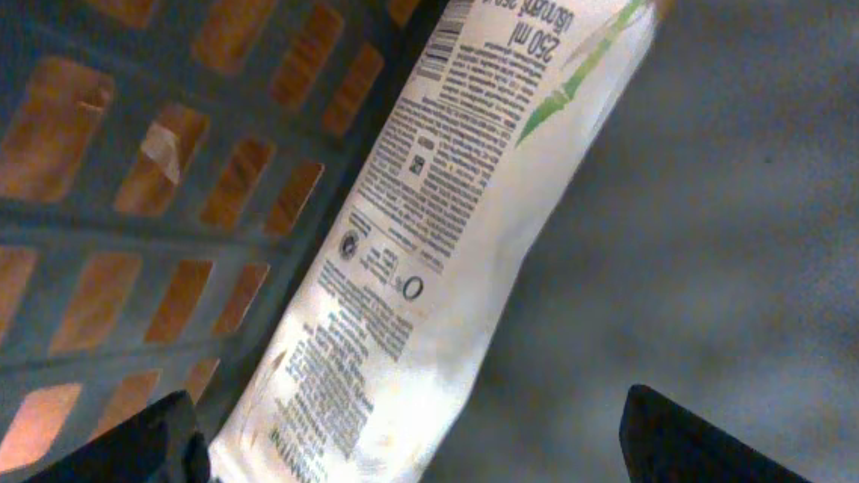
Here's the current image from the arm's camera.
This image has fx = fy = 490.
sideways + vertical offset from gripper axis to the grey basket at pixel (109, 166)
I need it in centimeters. To center the grey basket at pixel (109, 166) on the tool axis, the gripper moves 6 centimeters to the left and 4 centimeters up.
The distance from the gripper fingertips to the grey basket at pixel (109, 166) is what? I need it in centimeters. Straight-line range from the fingertips to the grey basket at pixel (109, 166): 8 centimeters.
